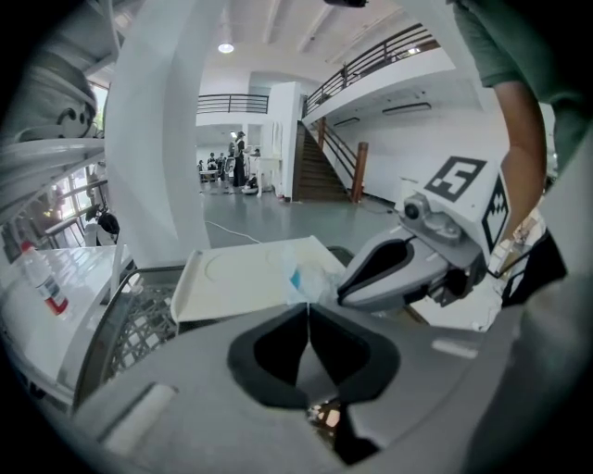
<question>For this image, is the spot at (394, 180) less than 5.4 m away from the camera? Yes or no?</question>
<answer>yes</answer>
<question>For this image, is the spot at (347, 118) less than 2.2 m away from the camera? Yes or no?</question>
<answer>no</answer>
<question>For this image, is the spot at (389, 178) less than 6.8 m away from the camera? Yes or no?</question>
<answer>yes</answer>
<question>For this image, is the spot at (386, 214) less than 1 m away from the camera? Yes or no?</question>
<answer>no</answer>
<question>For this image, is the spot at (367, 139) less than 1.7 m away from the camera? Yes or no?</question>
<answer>no</answer>
